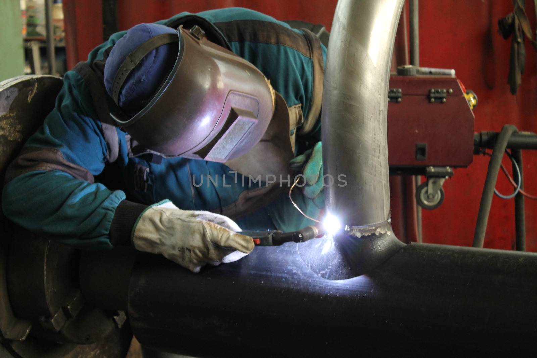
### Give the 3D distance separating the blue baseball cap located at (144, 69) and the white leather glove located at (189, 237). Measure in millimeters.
323

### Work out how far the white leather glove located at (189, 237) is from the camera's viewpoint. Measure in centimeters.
112.1

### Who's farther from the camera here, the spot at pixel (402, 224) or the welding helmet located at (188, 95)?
spot at pixel (402, 224)

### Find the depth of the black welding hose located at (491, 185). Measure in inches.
71.4

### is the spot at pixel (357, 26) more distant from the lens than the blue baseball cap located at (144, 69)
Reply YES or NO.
NO

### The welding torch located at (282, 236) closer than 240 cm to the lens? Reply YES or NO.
YES

